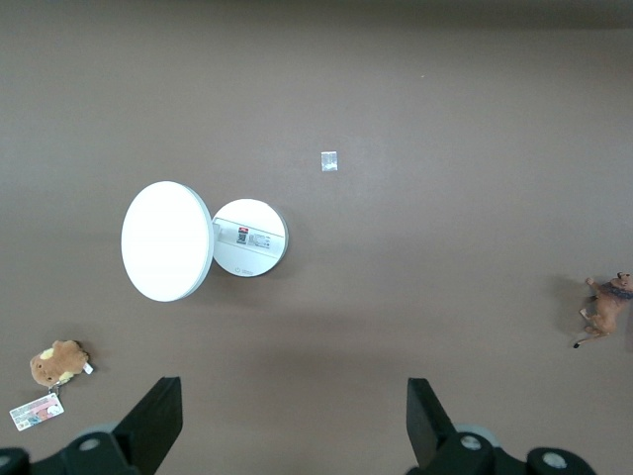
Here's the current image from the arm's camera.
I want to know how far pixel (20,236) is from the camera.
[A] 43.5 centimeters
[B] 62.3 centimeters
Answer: B
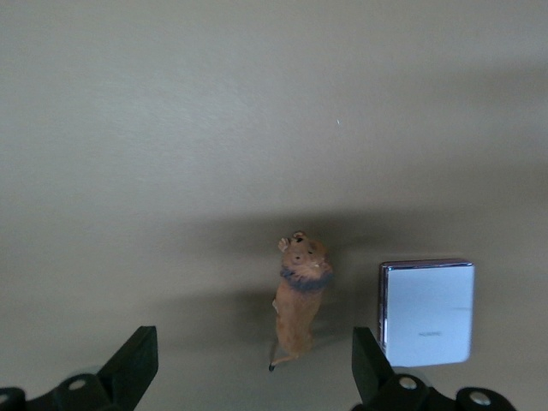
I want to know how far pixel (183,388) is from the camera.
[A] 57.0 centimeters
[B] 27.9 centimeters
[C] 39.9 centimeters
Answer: B
